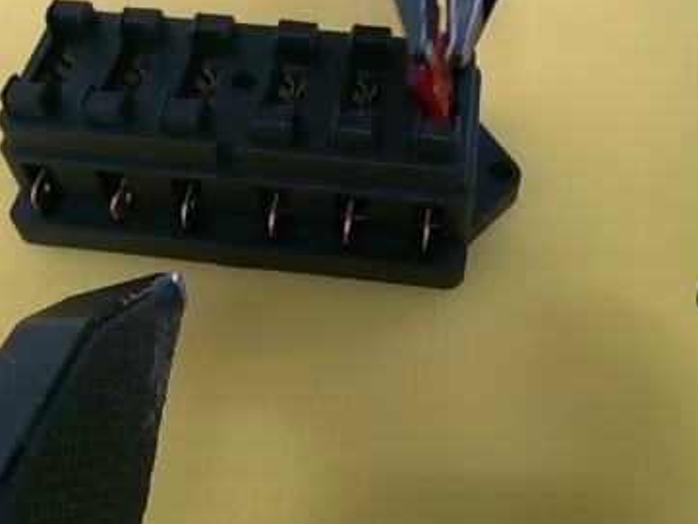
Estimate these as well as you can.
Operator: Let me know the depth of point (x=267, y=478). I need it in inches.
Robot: approximately 5.4 inches
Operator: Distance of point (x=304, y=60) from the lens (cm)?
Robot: approximately 15.3 centimetres
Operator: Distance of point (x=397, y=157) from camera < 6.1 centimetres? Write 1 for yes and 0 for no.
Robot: 0
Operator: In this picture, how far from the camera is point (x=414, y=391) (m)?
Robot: approximately 0.146 metres
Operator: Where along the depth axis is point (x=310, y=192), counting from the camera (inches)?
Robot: approximately 5.8 inches
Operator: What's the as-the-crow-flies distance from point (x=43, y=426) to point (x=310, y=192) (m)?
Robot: approximately 0.088 metres
